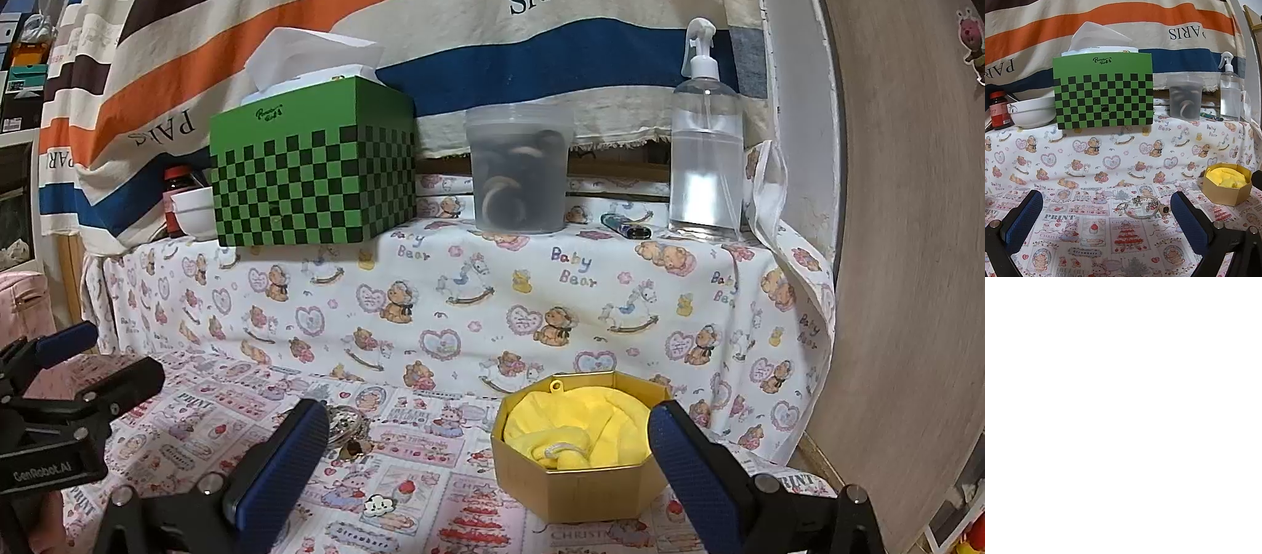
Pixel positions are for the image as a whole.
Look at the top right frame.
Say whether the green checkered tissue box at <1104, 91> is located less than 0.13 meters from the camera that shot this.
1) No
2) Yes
1
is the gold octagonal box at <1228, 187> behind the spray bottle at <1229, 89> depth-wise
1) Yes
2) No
2
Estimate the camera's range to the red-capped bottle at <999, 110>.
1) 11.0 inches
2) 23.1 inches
1
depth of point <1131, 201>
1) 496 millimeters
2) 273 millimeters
2
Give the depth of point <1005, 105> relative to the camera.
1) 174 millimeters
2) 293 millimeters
2
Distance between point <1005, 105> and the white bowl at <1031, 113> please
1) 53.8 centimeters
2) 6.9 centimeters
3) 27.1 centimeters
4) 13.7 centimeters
4
